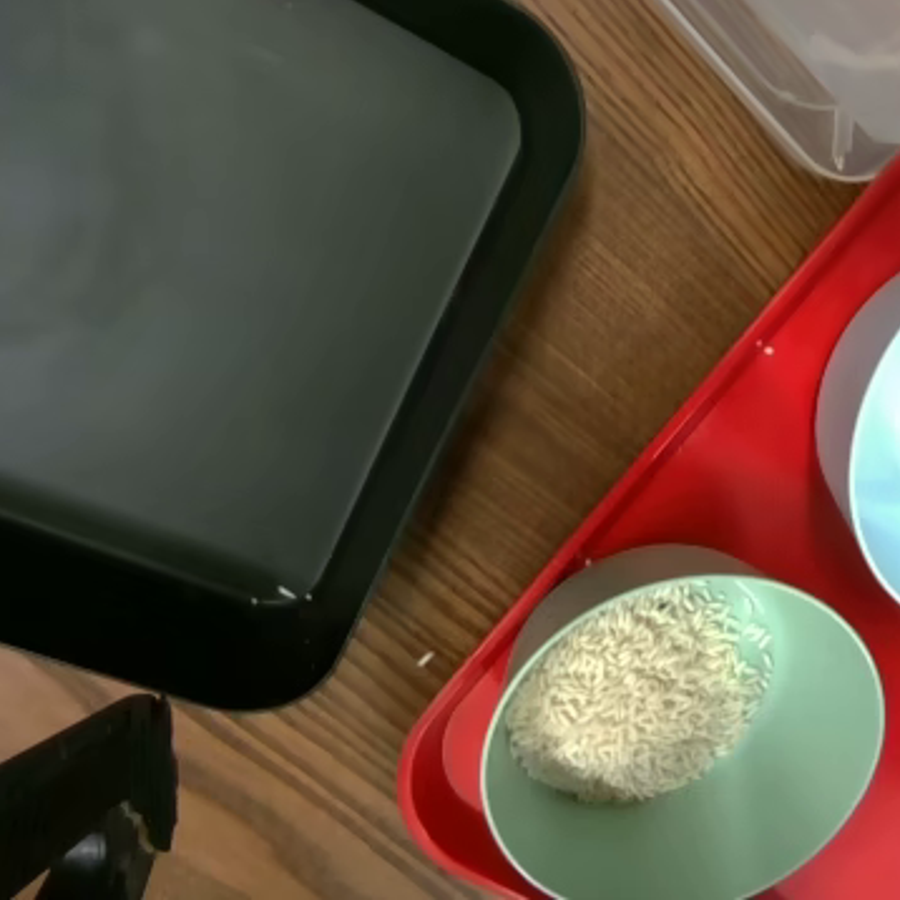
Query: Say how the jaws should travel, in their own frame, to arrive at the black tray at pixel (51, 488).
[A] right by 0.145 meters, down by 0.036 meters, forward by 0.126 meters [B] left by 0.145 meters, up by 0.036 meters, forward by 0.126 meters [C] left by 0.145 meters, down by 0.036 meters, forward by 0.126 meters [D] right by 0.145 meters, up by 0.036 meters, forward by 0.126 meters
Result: [C]
